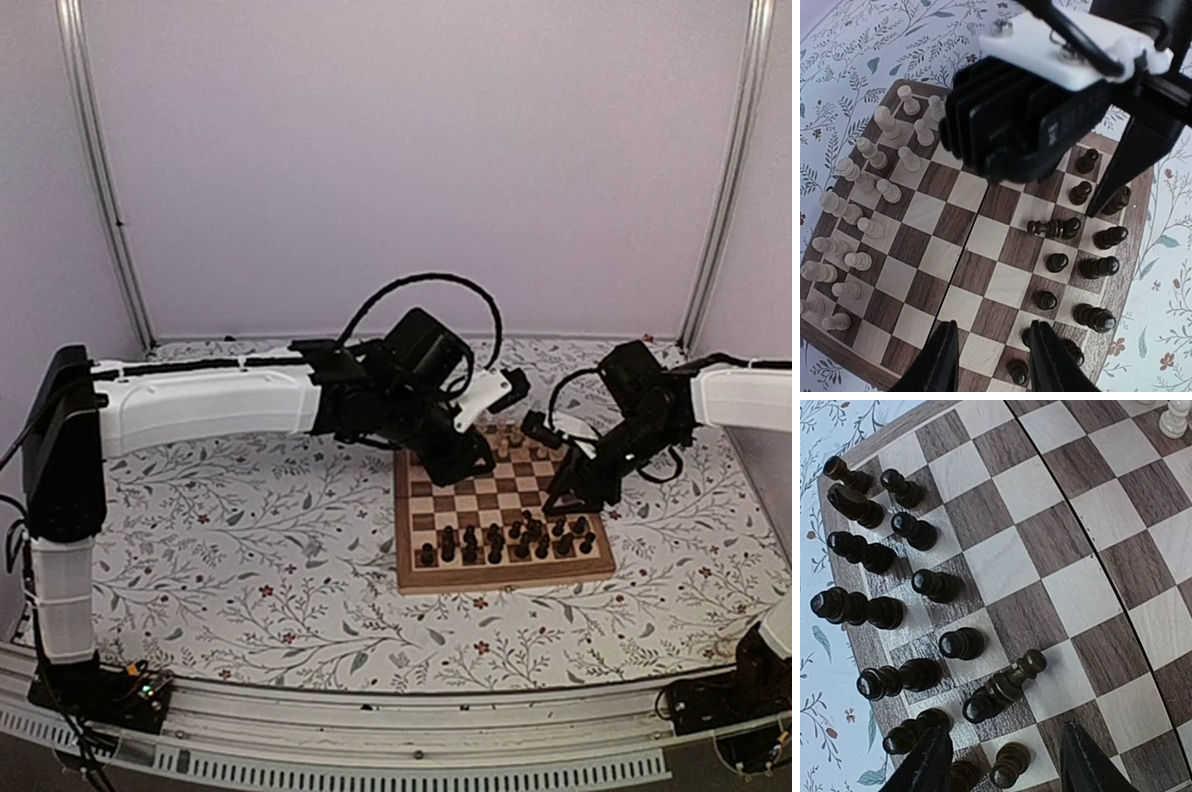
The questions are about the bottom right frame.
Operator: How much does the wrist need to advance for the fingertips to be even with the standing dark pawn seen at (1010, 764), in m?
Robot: 0.012
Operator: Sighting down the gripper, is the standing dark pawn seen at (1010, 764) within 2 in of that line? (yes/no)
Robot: Yes
